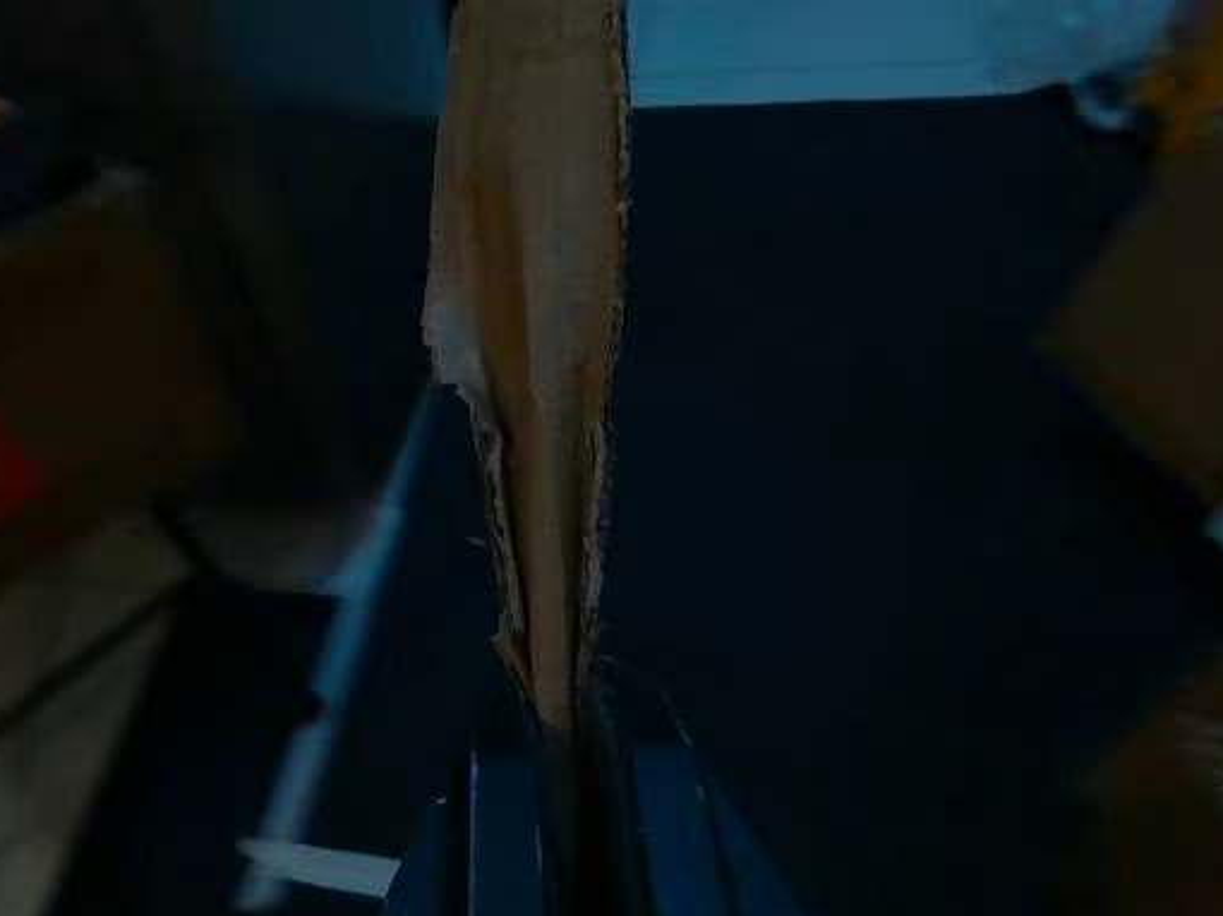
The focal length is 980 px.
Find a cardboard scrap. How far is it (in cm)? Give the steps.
Location: (523, 293)
Edges: (434, 364), (609, 372)
Apparent size = √((609 − 434)² + (372 − 364)²) = 175 px
True size ≈ 1.8 cm
Depth = focal length × true size / apparent size = 980 × 1.8 / 175 = 10.1 cm
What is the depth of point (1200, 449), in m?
0.826
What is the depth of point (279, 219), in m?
0.830
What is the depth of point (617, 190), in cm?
9.6
